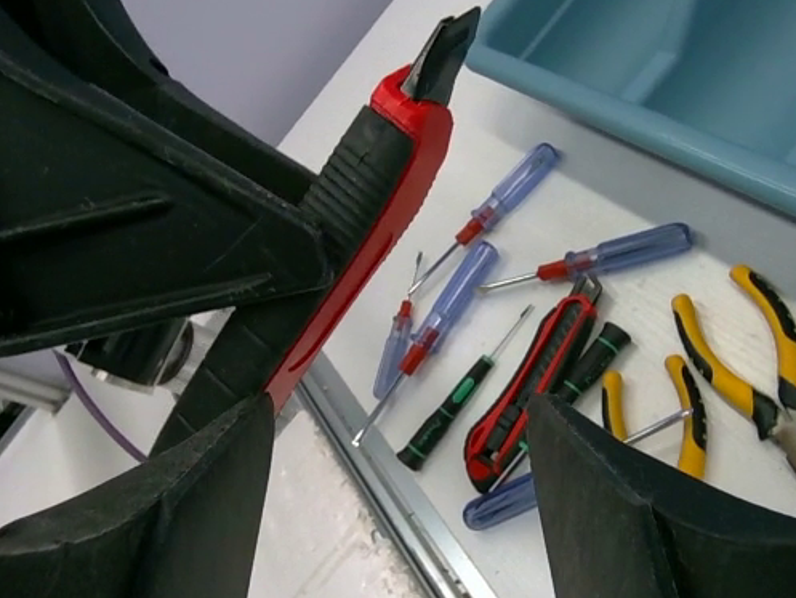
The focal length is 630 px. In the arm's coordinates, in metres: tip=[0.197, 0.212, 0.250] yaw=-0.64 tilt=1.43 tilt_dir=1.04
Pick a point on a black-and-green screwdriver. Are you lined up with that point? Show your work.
Black-and-green screwdriver: at (434, 427)
Where the gripper would land if it went straight down: (689, 565)
Offset right in the image ≈ -0.149 m
Offset up in the image ≈ 0.108 m
Image right, in the arm's axes = (cos(yaw), sin(yaw)) = (cos(-0.64), sin(-0.64)) = (0.802, -0.597)
Image up, in the arm's axes = (-sin(yaw), cos(yaw)) = (0.597, 0.802)
Move = offset right · image right + offset up · image up = -0.149 · (0.802, -0.597) + 0.108 · (0.597, 0.802) = (-0.055, 0.176) m
Goal = tip + move = (0.197, 0.212) + (-0.055, 0.176) = (0.142, 0.388) m
Length of the move = √((-0.055)² + 0.176²) = 0.184 m
Lined up (within 0.02 m)? 0.184 ≥ 0.02, so no
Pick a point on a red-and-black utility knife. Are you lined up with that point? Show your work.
Red-and-black utility knife: at (495, 438)
Where the gripper would land if it went straight down: (689, 565)
Offset right in the image ≈ -0.098 m
Offset up in the image ≈ 0.087 m
Image right, in the arm's axes = (cos(yaw), sin(yaw)) = (cos(-0.64), sin(-0.64)) = (0.802, -0.597)
Image up, in the arm's axes = (-sin(yaw), cos(yaw)) = (0.597, 0.802)
Move = offset right · image right + offset up · image up = -0.098 · (0.802, -0.597) + 0.087 · (0.597, 0.802) = (-0.027, 0.128) m
Goal = tip + move = (0.197, 0.212) + (-0.027, 0.128) = (0.170, 0.340) m
Length of the move = √((-0.027)² + 0.128²) = 0.131 m
Lined up (within 0.02 m)? 0.131 ≥ 0.02, so no
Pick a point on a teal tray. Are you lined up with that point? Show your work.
Teal tray: at (740, 48)
Where the gripper would land if it went straight down: (689, 565)
Offset right in the image ≈ 0.113 m
Offset up in the image ≈ 0.304 m
Image right, in the arm's axes = (cos(yaw), sin(yaw)) = (cos(-0.64), sin(-0.64)) = (0.802, -0.597)
Image up, in the arm's axes = (-sin(yaw), cos(yaw)) = (0.597, 0.802)
Move = offset right · image right + offset up · image up = 0.113 · (0.802, -0.597) + 0.304 · (0.597, 0.802) = (0.272, 0.176) m
Goal = tip + move = (0.197, 0.212) + (0.272, 0.176) = (0.469, 0.388) m
Length of the move = √(0.272² + 0.176²) = 0.324 m
Lined up (within 0.02 m)? 0.324 ≥ 0.02, so no
